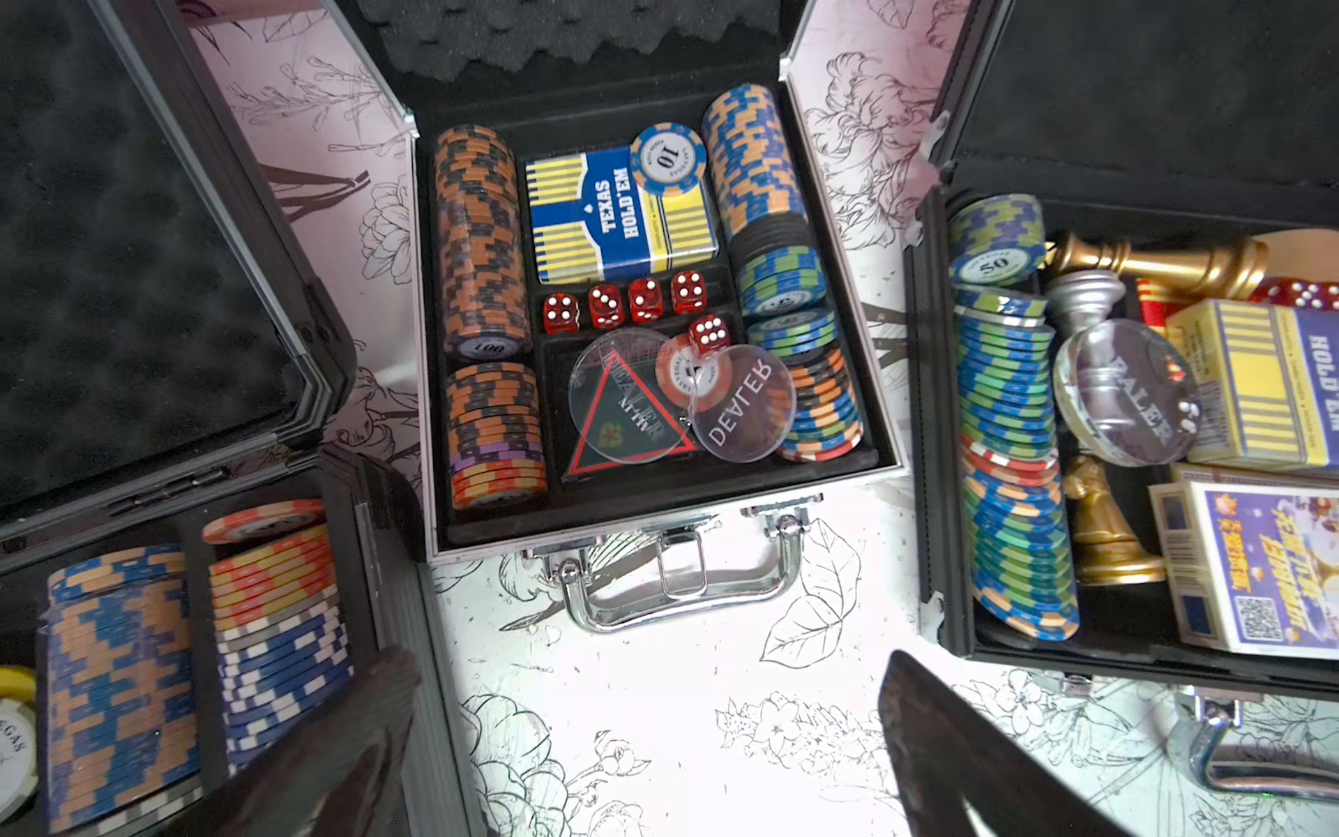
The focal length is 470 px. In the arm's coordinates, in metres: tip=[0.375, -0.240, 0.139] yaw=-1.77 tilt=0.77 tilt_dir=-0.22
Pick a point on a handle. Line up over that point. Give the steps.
Handle: at (708, 594)
Spot straight below the gripper: (642, 616)
Gap right in the picture ~ 0.030 m
Gap up in the picture ~ 0.008 m
Picture right, in the arm's axes = (cos(yaw), sin(yaw)) = (cos(-1.77), sin(-1.77)) = (-0.198, -0.980)
Picture up, in the arm's axes = (-sin(yaw), cos(yaw)) = (0.980, -0.198)
Move = gap right * picture right + gap up * picture up = 0.030 * (-0.198, -0.980) + 0.008 * (0.980, -0.198) = (0.002, -0.031) m
New position = tip + move = (0.375, -0.240) + (0.002, -0.031) = (0.377, -0.271) m
Distance to move = sqrt(0.002**2 + (-0.031)**2) = 0.031 m
Lined up before moving (within 0.02 m)? 0.031 >= 0.02, so no
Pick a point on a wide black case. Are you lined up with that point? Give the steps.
Wide black case: at (1160, 114)
Spot straight below the gripper: (642, 616)
Gap right in the picture ~ 0.240 m
Gap up in the picture ~ 0.207 m
Picture right, in the arm's axes = (cos(yaw), sin(yaw)) = (cos(-1.77), sin(-1.77)) = (-0.198, -0.980)
Picture up, in the arm's axes = (-sin(yaw), cos(yaw)) = (0.980, -0.198)
Move = gap right * picture right + gap up * picture up = 0.240 * (-0.198, -0.980) + 0.207 * (0.980, -0.198) = (0.155, -0.276) m
New position = tip + move = (0.375, -0.240) + (0.155, -0.276) = (0.530, -0.516) m
Distance to move = sqrt(0.155**2 + (-0.276)**2) = 0.317 m
Lined up (within 0.02 m)? 0.317 >= 0.02, so no
